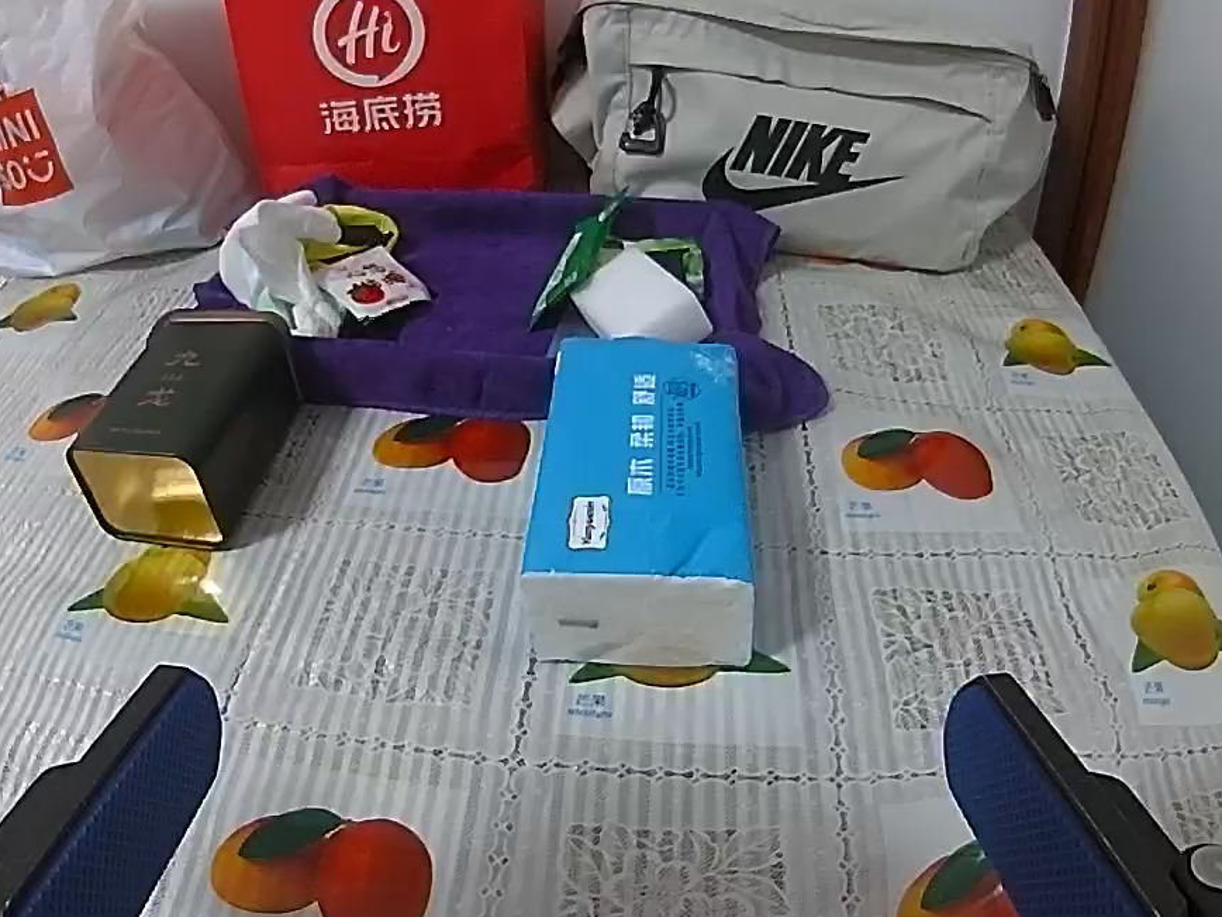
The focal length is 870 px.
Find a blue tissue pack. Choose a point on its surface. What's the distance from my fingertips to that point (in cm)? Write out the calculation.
Where the fingertips would meet: pixel (592, 666), depth ≈ 12.9 cm
Blue tissue pack: pixel (645, 497), depth ≈ 34.0 cm
Ahead = object depth − fingertip depth = 34.0 − 12.9 = 21.1 cm
Right of the fingertips ≈ 2.3 cm
Down from the fingertips ≈ -0.9 cm
Total distance = √(ahead² + right² + down²) = √(21.1² + 2.3² + (-0.9)²) = 21.2 cm
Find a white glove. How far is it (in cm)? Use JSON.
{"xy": [272, 247], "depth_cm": 50.1}
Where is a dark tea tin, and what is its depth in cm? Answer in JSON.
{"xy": [185, 430], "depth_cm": 37.5}
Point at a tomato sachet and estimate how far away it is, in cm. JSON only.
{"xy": [370, 285], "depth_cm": 54.2}
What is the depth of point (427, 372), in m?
0.462
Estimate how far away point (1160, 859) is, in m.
0.064
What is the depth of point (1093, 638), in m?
0.340
